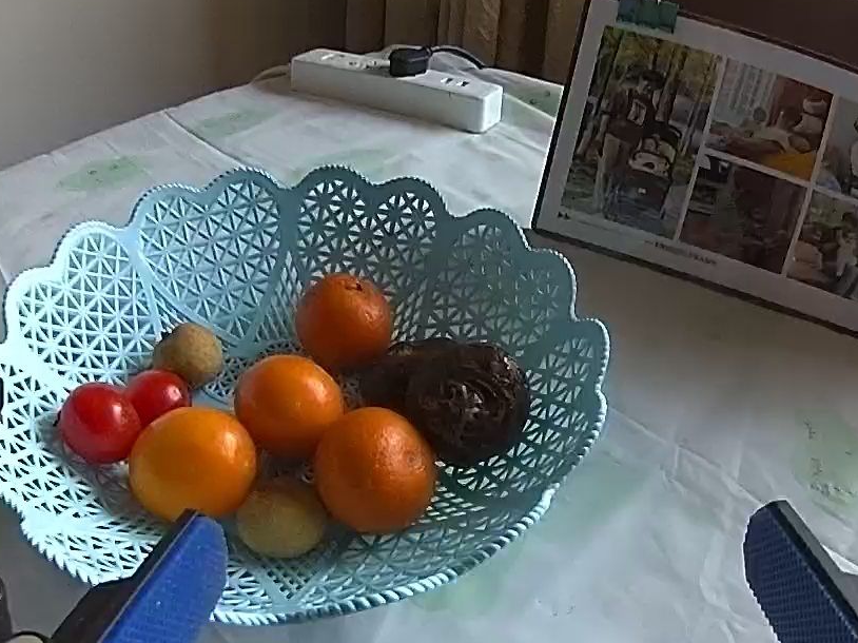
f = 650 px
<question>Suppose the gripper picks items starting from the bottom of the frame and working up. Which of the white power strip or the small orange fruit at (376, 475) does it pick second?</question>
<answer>the white power strip</answer>
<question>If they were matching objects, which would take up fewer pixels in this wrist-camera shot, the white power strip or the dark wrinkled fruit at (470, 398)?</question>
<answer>the white power strip</answer>
